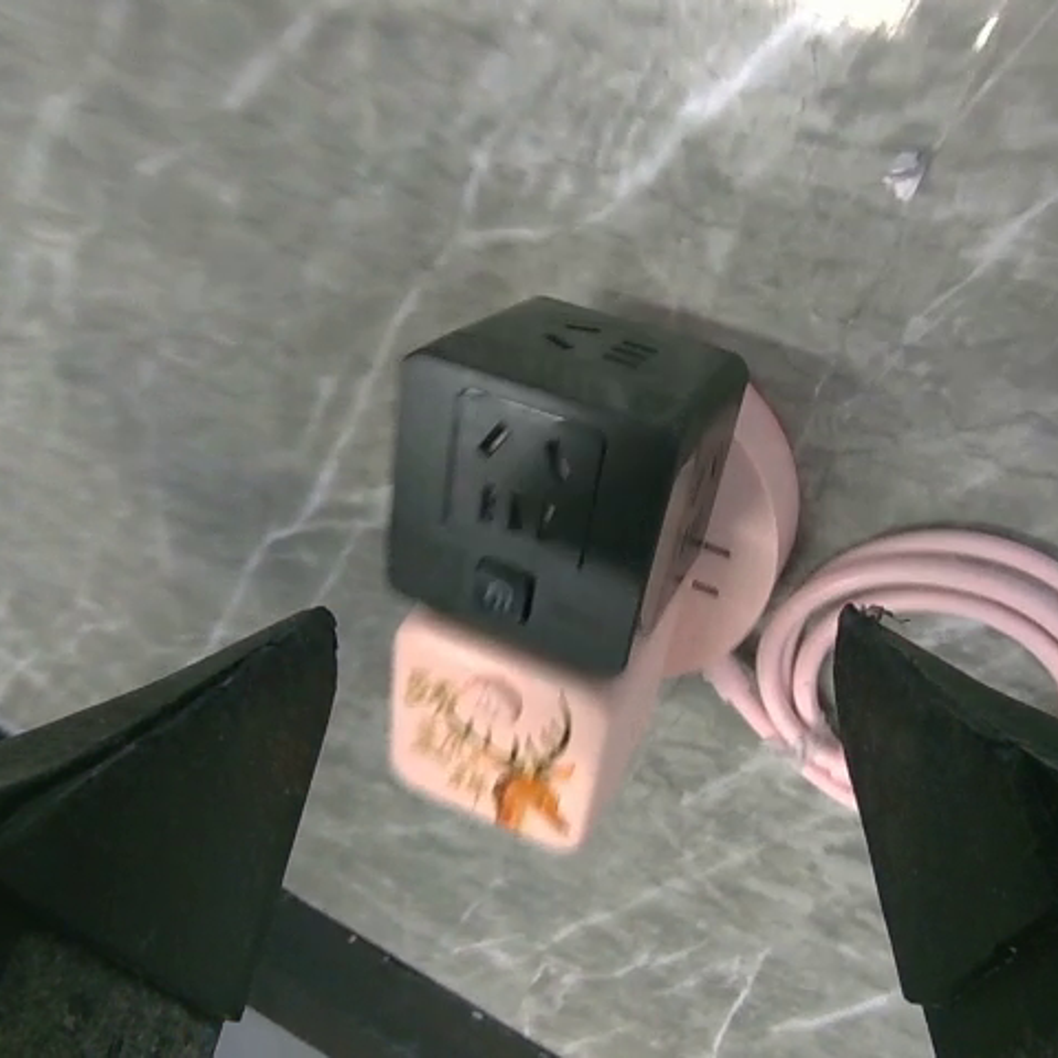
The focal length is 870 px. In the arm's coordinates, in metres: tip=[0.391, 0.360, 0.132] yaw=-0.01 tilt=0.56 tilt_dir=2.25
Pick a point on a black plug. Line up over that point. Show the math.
Black plug: at (560, 503)
Spot straight below the gripper: (629, 569)
Offset right in the picture: about -0.014 m
Offset up in the picture: about 0.012 m
Picture right, in the arm's axes = (cos(yaw), sin(yaw)) = (cos(-0.01), sin(-0.01)) = (1.000, -0.010)
Picture up, in the arm's axes = (-sin(yaw), cos(yaw)) = (0.010, 1.000)
Move = offset right * picture right + offset up * picture up = -0.014 * (1.000, -0.010) + 0.012 * (0.010, 1.000) = (-0.014, 0.012) m
Goal = tip + move = (0.391, 0.360) + (-0.014, 0.012) = (0.377, 0.372) m
Length of the move = sqrt((-0.014)^2 + 0.012^2) = 0.018 m
Lined up before moving (within 0.02 m)? 0.018 < 0.02, so yes
